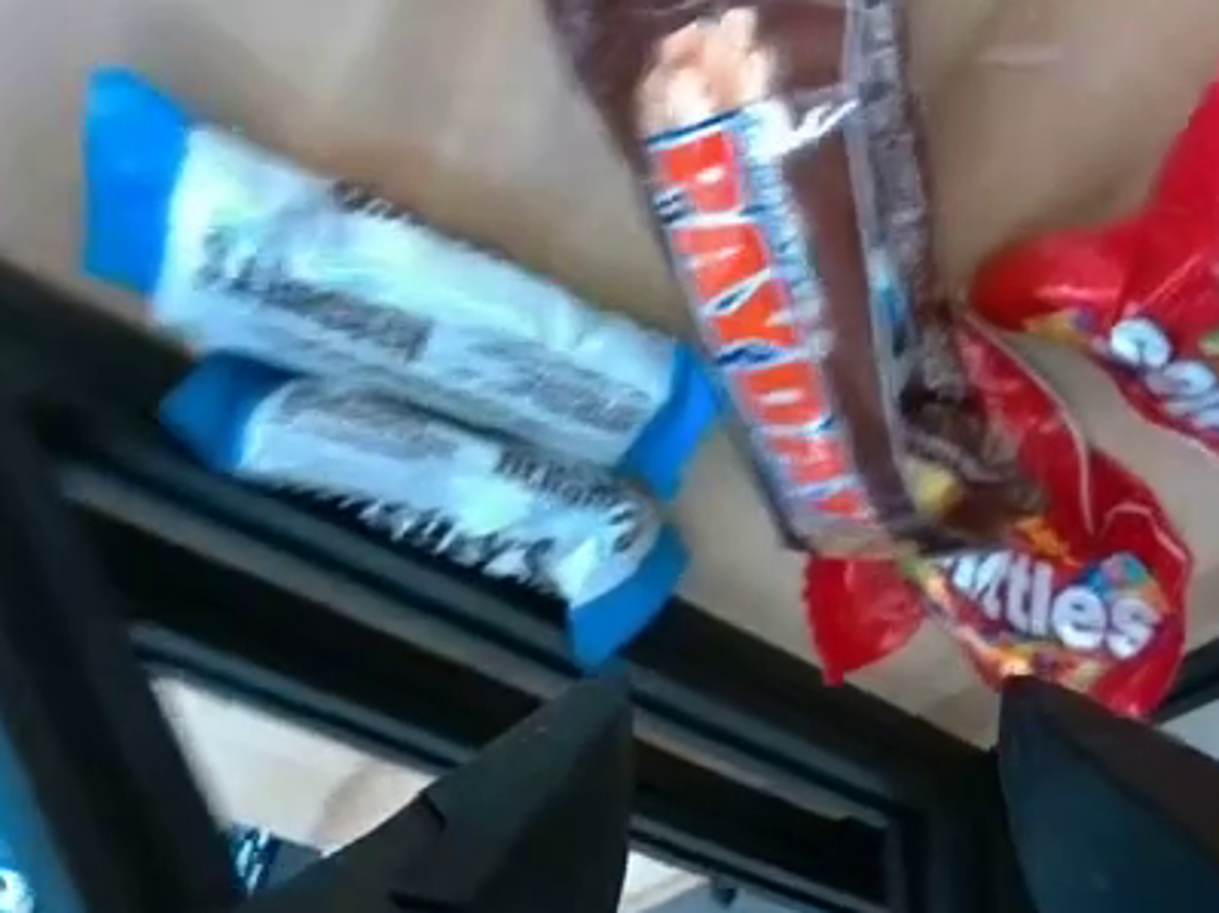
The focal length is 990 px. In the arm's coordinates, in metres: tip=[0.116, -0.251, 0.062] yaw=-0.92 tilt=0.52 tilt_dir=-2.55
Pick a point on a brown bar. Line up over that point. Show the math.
Brown bar: at (783, 322)
Going straight down, the gripper lands at: (815, 477)
Error right in the image ≈ -0.005 m
Error up in the image ≈ 0.021 m
Image right, in the arm's axes = (cos(yaw), sin(yaw)) = (cos(-0.92), sin(-0.92)) = (0.606, -0.796)
Image up, in the arm's axes = (-sin(yaw), cos(yaw)) = (0.796, 0.606)
Move = error right × image right + error up × image up = -0.005 × (0.606, -0.796) + 0.021 × (0.796, 0.606) = (0.014, 0.017) m
New position = tip + move = (0.116, -0.251) + (0.014, 0.017) = (0.130, -0.234) m
Distance to move = √(0.014² + 0.017²) = 0.022 m
Lined up before moving (within 0.02 m)? 0.022 ≥ 0.02, so no
